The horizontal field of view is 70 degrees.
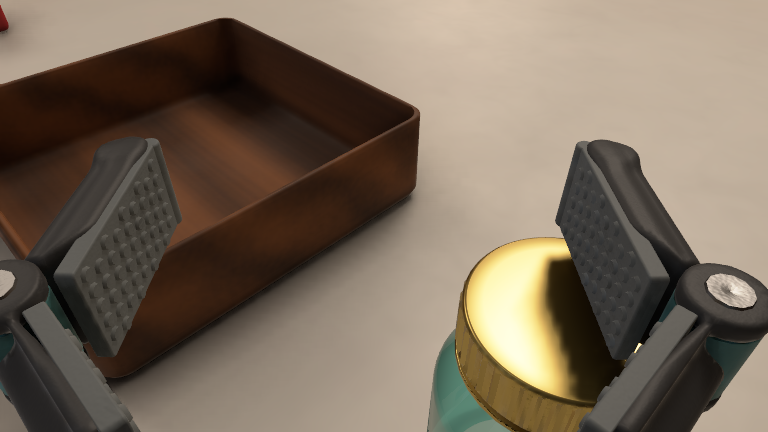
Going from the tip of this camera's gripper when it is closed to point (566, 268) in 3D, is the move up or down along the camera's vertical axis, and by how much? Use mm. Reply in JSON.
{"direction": "down", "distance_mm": 22}

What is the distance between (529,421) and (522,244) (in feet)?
0.149

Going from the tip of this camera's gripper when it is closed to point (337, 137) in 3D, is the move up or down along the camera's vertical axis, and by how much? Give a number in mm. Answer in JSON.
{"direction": "up", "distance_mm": 39}

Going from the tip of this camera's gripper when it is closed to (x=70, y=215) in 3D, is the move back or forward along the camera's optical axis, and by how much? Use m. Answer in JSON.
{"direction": "back", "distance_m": 0.030}

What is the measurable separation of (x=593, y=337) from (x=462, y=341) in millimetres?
30

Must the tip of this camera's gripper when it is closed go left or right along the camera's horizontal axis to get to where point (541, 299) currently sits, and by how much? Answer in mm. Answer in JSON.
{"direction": "right", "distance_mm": 41}

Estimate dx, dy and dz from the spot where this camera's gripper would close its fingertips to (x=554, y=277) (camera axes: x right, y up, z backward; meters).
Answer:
(0.046, -0.024, -0.001)

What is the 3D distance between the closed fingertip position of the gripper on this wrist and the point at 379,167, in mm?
133

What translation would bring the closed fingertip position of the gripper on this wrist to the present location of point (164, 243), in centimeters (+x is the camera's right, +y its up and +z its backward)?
(-4.9, -1.6, 0.4)

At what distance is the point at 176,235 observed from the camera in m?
0.275

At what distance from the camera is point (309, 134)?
34.6 cm

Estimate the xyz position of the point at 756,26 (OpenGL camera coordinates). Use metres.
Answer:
(0.332, 0.169, -0.492)

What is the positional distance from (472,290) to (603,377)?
0.112 ft

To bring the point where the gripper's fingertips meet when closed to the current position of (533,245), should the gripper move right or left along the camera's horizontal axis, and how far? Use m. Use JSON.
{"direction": "right", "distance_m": 0.043}

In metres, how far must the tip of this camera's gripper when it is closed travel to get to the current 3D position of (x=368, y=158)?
0.124

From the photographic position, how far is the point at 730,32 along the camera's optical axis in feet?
1.578

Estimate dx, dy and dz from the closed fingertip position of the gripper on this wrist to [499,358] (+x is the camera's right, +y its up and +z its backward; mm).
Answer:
(29, -40, 17)

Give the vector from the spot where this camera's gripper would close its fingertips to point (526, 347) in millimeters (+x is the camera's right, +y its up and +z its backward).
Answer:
(35, -38, 15)

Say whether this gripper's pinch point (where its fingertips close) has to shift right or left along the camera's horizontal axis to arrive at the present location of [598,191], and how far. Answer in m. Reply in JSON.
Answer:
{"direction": "right", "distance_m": 0.049}

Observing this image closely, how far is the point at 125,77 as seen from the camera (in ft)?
1.112
